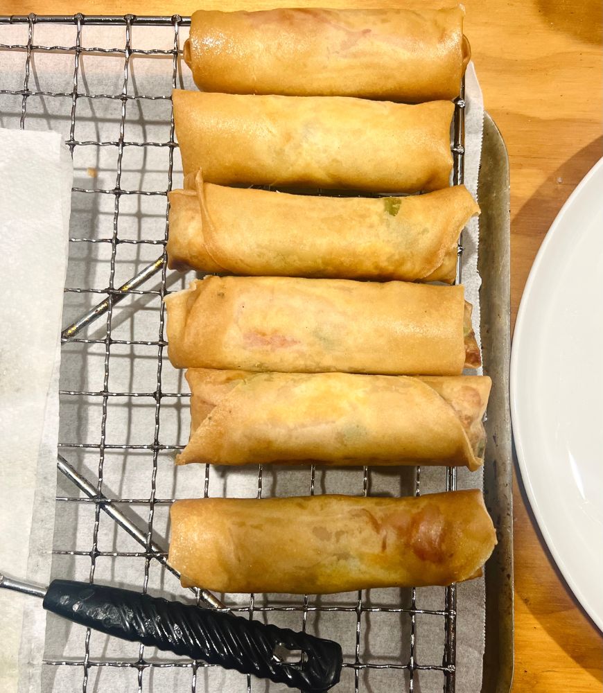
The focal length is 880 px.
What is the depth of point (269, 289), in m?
0.317
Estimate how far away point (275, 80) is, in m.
0.333
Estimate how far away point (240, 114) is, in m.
0.326
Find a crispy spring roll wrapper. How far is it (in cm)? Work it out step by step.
Position in the image: (331, 542)
Edges: (170, 547), (495, 536)
Size in pixels = sqrt((495 - 170)**2 + (547 - 536)**2) = 325 px
Actual size ~ 11.3 cm
Distance = focal length * actual size / size in pixels = 880 * 11.3 / 325 = 30.6 cm
